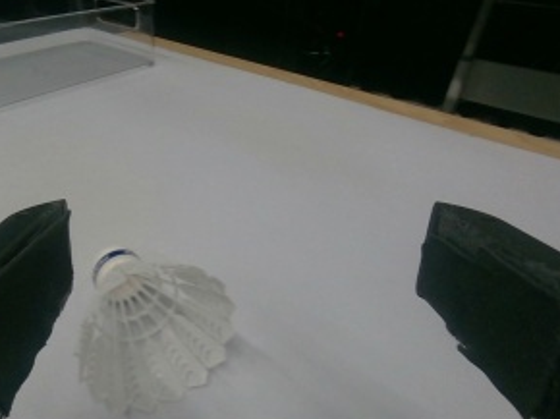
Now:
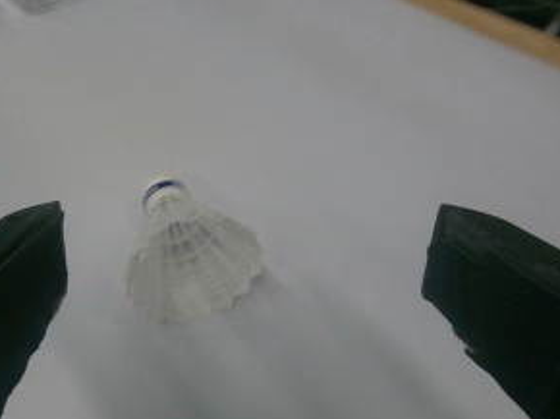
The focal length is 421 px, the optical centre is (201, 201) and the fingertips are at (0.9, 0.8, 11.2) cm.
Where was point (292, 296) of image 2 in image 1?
[271, 360]
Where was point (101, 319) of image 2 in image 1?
out of view
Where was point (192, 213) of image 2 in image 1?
[151, 265]
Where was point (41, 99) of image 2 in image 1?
out of view
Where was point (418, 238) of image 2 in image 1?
[387, 284]
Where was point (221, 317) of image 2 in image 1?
[195, 396]
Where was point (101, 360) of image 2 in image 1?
out of view
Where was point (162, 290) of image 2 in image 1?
[123, 373]
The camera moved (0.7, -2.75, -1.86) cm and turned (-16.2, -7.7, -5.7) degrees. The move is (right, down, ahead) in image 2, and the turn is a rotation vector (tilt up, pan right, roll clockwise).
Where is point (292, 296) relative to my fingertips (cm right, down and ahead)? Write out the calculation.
Same point in image 1: (271, 360)
Lens distortion: small
Corrected for the turn = (271, 360) rotated by (16.2, 7.7, 5.7) degrees = (314, 245)
Parallax in y = 245 - 296 = -51 px
Pixels from centre = 245 - 201 = 44 px
Depth = (focal length · move down - pixels from centre · move ahead) / parallax = (421 · (-2.75) - 44 · (-1.86)) / (-51) = (-1157.75 - (-81.84)) / (-51) = -1075.91 / (-51) = 21.1 cm
Right of the camera = (x - centre x) · depth / focal length = (292 - 201) · 21.1 / 421 = 4.6 cm
Down from the camera = (y - centre y) · depth / focal length = (296 - 201) · 21.1 / 421 = 4.8 cm
Offset = (right, down, depth) - fingertips = (4.6, 4.8, 21.1) - (0.9, 0.8, 11.2) = (3.7, 4.0, 9.9) cm
Would the fingertips close on that exact spot? no
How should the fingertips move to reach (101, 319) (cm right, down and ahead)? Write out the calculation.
Same point in image 1: out of view, so can't triangulate
Depth by eye ≈ 20.8 cm
Right of the camera = (x - centre x) · depth / focal length = (101 - 201) · 20.8 / 421 = -4.9 cm
Down from the camera = (y - centre y) · depth / focal length = (319 - 201) · 20.8 / 421 = 5.8 cm
Offset = (right, down, depth) - fingertips = (-4.9, 5.8, 20.8) - (0.9, 0.8, 11.2) = (-5.8, 5.0, 9.6) cm
Would the fingertips close on that exact spot? no
